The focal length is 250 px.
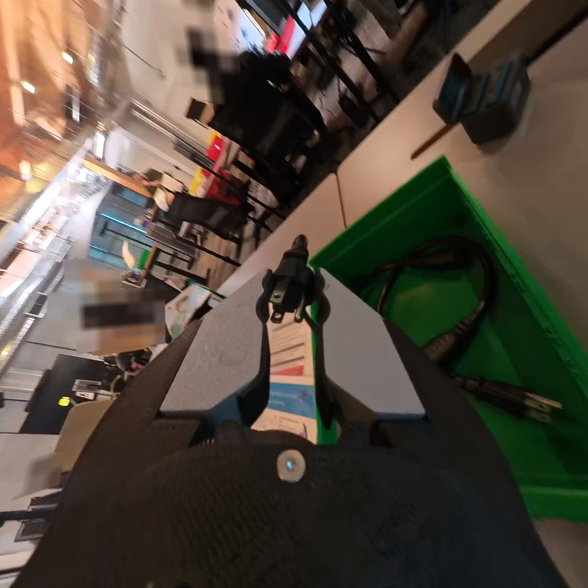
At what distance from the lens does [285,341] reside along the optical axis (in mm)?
536

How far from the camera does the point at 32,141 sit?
4.22m

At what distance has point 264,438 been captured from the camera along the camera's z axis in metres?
0.37

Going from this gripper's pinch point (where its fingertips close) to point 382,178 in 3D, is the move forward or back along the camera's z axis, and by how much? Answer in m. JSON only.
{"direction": "forward", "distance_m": 0.317}

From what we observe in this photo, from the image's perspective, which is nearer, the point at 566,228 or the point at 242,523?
the point at 242,523

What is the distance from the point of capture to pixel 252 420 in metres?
0.07

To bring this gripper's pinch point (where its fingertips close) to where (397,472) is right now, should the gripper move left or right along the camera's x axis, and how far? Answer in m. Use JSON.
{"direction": "right", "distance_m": 0.021}

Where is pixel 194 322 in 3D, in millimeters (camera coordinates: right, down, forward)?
(-38, 11, 93)

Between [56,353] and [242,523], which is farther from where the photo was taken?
[56,353]

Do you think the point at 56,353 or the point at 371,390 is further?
the point at 56,353

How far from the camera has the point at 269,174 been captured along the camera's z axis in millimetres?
2364

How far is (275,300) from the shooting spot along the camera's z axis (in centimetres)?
12.1

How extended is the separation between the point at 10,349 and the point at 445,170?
6.87m

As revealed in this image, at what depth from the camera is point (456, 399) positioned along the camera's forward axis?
0.219ft

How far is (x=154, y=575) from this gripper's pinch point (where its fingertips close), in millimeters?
130

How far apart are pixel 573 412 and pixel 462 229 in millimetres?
211

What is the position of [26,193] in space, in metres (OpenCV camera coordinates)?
(-4.064, -1.535, 3.753)

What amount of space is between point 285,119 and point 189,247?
116.2cm

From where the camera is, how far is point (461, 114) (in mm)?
313

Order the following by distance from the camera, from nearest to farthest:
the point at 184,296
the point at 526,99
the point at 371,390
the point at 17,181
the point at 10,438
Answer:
the point at 371,390 → the point at 526,99 → the point at 184,296 → the point at 17,181 → the point at 10,438

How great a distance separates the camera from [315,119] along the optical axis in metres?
1.94

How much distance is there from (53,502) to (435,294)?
3813 millimetres

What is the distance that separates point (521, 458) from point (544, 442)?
0.02 metres

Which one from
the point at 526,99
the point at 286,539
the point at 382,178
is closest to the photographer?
the point at 286,539

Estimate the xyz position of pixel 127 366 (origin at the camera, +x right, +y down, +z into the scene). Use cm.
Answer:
(-89.5, 39.2, 132.8)

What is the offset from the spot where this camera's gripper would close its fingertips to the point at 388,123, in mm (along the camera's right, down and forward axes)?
(196, -340, 360)

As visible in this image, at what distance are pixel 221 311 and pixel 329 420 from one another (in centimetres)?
21.7
